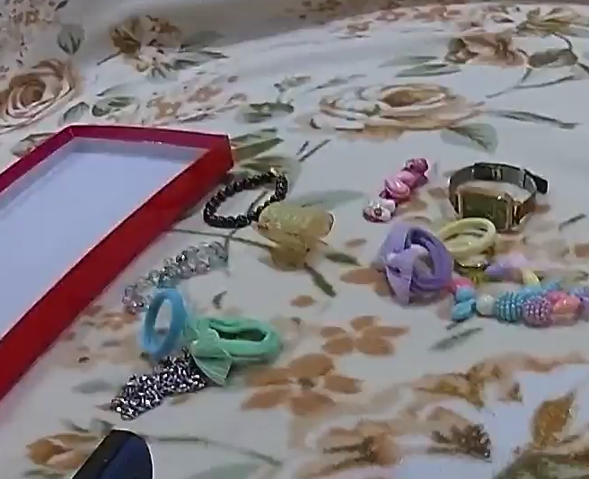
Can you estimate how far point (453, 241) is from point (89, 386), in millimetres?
Measured point to point, point (89, 386) and point (453, 241) are 216 mm apart.

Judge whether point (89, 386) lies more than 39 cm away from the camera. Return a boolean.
False

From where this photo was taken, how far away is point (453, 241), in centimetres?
The depth of point (453, 241) is 30.6 cm.

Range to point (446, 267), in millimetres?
The depth of point (446, 267) is 267 mm.

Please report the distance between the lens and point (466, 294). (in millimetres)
Point (466, 294) has a depth from the camera of 253 mm.

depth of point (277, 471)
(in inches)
The depth of point (277, 471) is 7.6 in.

